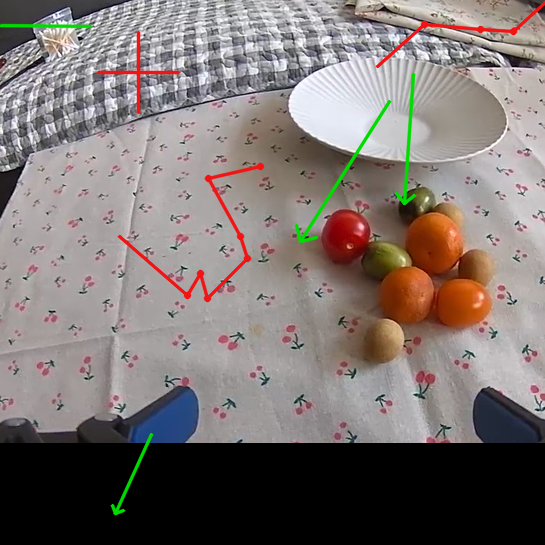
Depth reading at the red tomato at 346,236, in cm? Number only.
29.5

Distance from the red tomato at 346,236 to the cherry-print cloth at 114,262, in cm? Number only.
19.7

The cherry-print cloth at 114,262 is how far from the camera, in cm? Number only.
34.8

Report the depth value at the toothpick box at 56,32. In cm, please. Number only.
61.0

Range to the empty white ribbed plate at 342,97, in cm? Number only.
44.6

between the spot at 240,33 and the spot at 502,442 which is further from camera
spot at 240,33

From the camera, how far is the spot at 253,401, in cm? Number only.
24.3

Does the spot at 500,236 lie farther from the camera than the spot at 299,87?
nope

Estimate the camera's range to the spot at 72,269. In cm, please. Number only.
34.9

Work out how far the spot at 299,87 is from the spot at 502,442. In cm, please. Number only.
39.7

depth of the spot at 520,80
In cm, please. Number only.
47.0

